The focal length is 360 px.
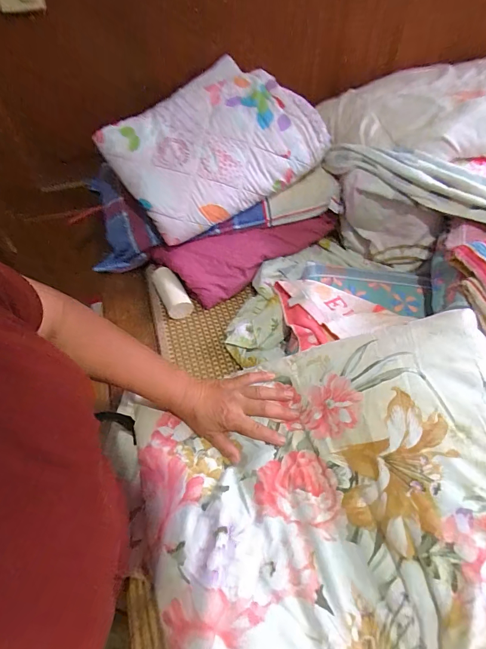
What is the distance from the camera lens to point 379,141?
848mm

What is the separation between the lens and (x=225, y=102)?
802 mm

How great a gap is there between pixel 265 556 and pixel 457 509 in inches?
8.34

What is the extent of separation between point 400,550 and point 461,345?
0.256 m

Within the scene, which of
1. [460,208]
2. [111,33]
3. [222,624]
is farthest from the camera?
[111,33]

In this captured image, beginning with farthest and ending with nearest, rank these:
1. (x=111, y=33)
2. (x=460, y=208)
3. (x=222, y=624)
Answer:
(x=111, y=33), (x=460, y=208), (x=222, y=624)

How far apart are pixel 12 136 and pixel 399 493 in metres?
1.182

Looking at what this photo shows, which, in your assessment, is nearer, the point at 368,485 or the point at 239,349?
the point at 368,485

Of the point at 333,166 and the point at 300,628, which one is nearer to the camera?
the point at 300,628

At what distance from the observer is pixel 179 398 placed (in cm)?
47.1

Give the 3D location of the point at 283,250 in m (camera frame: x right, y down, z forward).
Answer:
(0.100, -0.180, 0.873)

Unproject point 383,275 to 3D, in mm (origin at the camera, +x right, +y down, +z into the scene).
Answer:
(303, -105, 771)

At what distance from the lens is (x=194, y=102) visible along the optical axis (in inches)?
31.66

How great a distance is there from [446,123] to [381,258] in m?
0.294

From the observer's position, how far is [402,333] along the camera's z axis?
50.2 centimetres

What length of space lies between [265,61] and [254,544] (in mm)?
972

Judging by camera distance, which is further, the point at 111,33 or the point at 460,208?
the point at 111,33

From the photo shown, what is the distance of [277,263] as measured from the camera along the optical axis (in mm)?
860

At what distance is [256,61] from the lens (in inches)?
33.10

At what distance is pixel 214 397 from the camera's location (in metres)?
0.489

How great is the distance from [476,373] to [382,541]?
22.6 cm

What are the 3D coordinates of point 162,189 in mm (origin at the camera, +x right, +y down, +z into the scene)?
(-170, -283, 753)

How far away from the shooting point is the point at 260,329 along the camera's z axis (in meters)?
0.750
